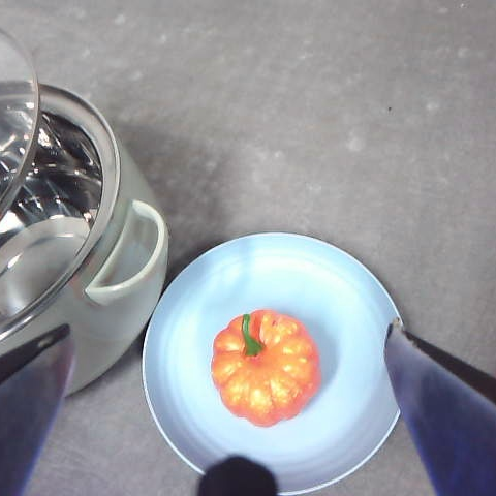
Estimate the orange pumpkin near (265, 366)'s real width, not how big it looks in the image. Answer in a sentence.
It measures about 0.073 m.
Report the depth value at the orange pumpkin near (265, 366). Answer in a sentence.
The camera is 0.314 m from the orange pumpkin near (265, 366).
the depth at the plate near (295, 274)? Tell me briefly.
Around 0.396 m.
